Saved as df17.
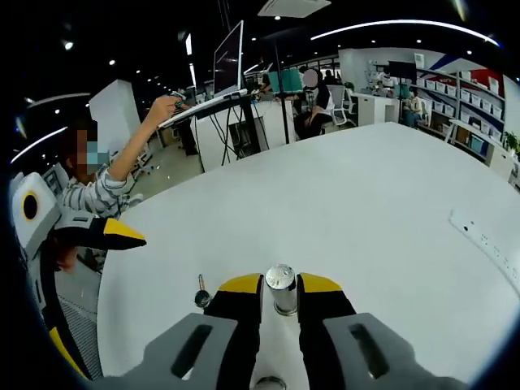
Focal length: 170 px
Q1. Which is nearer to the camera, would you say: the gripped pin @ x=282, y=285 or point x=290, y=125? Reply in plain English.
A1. The gripped pin @ x=282, y=285 is closer to the camera.

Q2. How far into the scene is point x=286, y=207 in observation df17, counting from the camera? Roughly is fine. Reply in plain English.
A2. 257 millimetres.

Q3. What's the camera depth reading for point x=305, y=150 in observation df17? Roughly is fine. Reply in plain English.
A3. Close to 429 millimetres.

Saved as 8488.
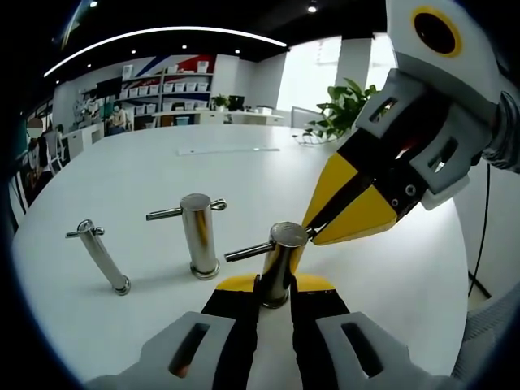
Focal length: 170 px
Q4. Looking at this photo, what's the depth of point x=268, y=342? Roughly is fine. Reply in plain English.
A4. 82 millimetres.

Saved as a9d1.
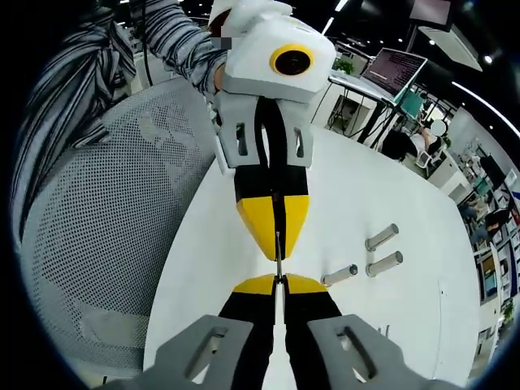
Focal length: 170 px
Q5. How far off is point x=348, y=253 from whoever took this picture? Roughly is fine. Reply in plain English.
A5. About 240 millimetres from the camera.

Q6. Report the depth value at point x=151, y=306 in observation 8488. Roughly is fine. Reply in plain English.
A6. Looks like 83 millimetres.

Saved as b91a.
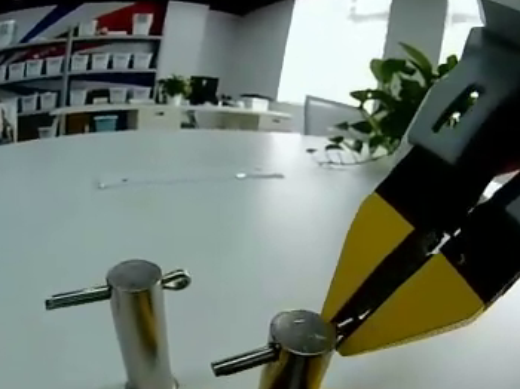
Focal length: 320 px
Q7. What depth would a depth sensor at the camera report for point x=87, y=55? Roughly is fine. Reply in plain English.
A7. 4099 millimetres from the camera.

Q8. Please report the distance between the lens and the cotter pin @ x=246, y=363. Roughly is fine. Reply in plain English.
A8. 74 millimetres from the camera.

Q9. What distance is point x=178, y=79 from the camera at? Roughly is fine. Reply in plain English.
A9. Maybe 3205 millimetres.

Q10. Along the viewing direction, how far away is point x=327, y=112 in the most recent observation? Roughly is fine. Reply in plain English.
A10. The camera is 1664 millimetres from point x=327, y=112 in the most recent observation.

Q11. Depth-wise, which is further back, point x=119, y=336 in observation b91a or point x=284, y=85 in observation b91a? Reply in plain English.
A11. The more distant is point x=284, y=85 in observation b91a.

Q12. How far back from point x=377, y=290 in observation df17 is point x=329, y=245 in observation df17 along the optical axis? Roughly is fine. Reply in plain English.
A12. That's about 61 millimetres.

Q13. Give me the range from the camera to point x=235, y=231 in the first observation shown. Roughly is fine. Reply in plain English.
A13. Looks like 233 millimetres.

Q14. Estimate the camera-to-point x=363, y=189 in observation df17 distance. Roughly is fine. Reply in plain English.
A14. Its depth is about 262 millimetres.

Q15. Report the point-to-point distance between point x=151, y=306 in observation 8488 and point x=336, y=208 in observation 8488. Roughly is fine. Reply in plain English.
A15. I'd say 142 millimetres.

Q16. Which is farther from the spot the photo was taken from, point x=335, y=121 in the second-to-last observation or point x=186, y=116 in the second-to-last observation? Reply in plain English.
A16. Point x=335, y=121 in the second-to-last observation, by depth.

